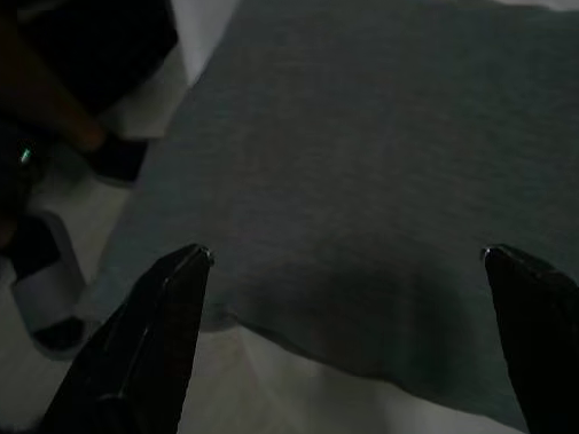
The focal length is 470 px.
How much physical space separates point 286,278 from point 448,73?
0.439 feet

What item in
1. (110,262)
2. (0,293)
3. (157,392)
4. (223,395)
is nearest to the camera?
(157,392)

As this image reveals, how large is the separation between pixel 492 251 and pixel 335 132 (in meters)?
0.144

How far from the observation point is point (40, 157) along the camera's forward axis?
36.20 inches

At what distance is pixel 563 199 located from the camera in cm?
20.3

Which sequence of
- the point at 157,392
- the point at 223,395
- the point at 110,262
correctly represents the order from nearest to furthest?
the point at 157,392, the point at 110,262, the point at 223,395

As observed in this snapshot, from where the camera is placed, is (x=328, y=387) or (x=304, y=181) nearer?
(x=304, y=181)

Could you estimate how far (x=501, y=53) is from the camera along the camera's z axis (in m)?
0.231

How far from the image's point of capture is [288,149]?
246mm

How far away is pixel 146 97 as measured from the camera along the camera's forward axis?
3.070 ft

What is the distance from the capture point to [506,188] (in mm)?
209

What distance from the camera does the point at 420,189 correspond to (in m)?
0.219

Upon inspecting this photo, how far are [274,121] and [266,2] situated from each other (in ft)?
0.359

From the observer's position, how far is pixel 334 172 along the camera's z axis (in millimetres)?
234

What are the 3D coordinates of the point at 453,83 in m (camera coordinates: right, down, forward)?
(0.082, -0.067, 0.230)

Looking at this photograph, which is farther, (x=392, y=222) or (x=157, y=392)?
(x=392, y=222)

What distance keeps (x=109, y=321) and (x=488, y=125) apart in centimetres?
19.5

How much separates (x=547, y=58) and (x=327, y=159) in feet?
0.395

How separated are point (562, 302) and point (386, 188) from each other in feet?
0.485

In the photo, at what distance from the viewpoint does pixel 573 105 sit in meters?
0.211

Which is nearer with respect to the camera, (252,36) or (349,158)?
(349,158)

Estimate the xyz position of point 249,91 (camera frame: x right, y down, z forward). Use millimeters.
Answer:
(-23, -73, 272)

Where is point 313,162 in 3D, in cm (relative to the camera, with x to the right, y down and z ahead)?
(1.2, -2.8, 24.0)
